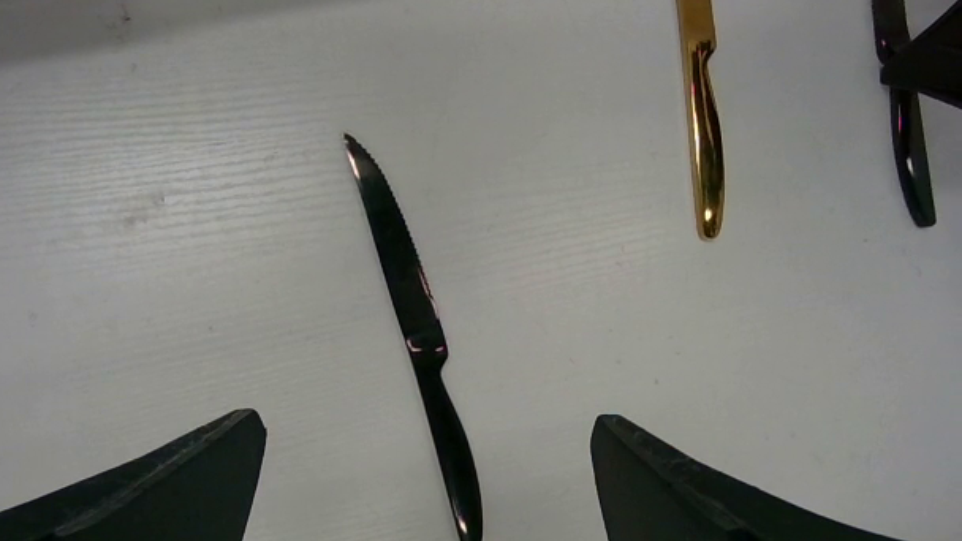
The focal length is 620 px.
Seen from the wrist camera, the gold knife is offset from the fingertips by 5.3 inches to the right.
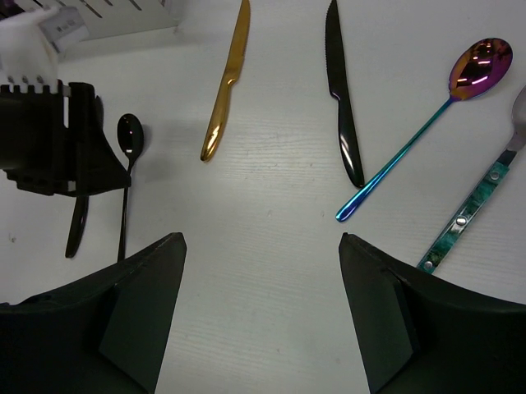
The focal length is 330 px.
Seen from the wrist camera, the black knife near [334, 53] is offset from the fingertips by 3.0 inches to the right.
